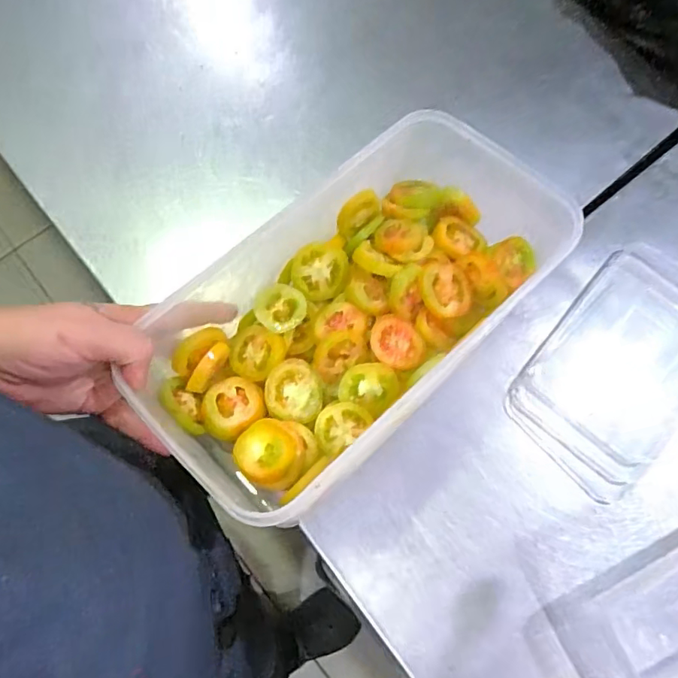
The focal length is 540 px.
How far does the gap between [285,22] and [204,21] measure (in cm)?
21.8

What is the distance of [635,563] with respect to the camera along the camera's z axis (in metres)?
0.43

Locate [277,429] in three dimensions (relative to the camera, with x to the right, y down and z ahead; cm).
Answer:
(-4.2, 6.1, 36.7)

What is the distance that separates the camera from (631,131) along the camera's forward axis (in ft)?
1.90

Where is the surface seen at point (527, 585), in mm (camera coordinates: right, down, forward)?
(148, 193, 432)

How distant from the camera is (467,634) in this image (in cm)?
42.2

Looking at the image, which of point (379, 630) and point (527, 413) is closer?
point (379, 630)

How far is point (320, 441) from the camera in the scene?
378mm

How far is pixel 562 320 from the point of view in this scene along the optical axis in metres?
0.48

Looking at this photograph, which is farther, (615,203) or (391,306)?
(615,203)

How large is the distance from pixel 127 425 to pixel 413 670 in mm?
277

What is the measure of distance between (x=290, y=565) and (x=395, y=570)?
0.95 m

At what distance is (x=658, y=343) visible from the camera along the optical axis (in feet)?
1.58

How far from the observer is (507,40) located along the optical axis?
0.63 meters

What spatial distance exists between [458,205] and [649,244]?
0.662 feet

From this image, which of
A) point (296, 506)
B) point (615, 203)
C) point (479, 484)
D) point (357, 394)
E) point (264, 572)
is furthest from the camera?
point (264, 572)

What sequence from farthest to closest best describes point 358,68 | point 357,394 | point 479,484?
1. point 358,68
2. point 479,484
3. point 357,394

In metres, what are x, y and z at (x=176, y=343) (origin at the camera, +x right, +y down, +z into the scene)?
(-0.119, 0.003, 0.390)

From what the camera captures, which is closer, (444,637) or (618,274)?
(444,637)

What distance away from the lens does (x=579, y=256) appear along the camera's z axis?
500 millimetres

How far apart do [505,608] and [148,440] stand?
300mm

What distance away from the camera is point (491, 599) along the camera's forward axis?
16.92 inches

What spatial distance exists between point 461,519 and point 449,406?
0.300ft
